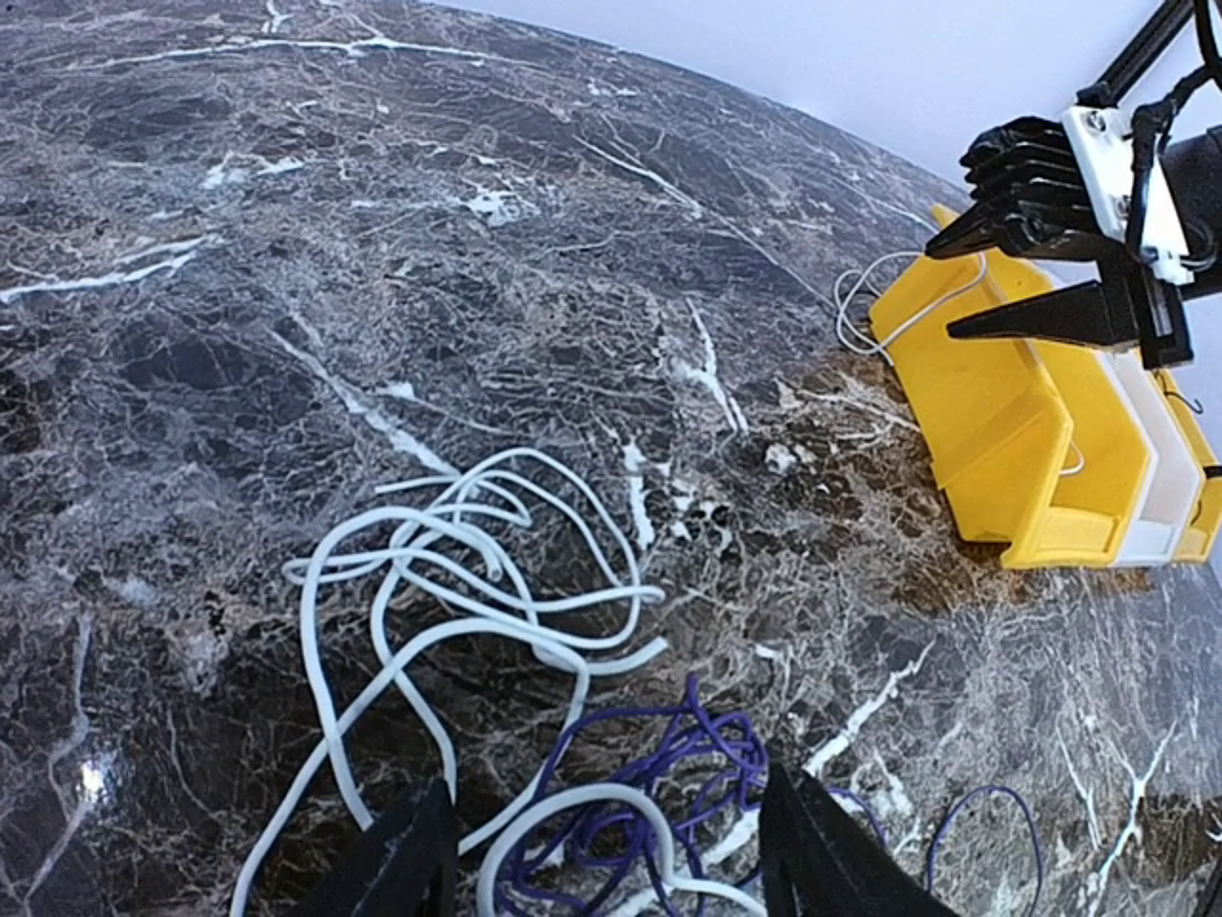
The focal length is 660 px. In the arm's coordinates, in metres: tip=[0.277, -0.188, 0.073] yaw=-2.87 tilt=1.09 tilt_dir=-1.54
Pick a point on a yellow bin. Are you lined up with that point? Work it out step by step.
Yellow bin: at (1037, 444)
Spot straight below the gripper: (502, 829)
Error right in the image ≈ 0.199 m
Error up in the image ≈ 0.129 m
Image right, in the arm's axes = (cos(yaw), sin(yaw)) = (cos(-2.87), sin(-2.87)) = (-0.963, -0.268)
Image up, in the arm's axes = (-sin(yaw), cos(yaw)) = (0.268, -0.963)
Move = error right × image right + error up × image up = 0.199 × (-0.963, -0.268) + 0.129 × (0.268, -0.963) = (-0.157, -0.178) m
Target = tip + move = (0.277, -0.188) + (-0.157, -0.178) = (0.120, -0.366) m
Length of the move = √((-0.157)² + (-0.178)²) = 0.237 m
Lined up (within 0.02 m)? 0.237 ≥ 0.02, so no
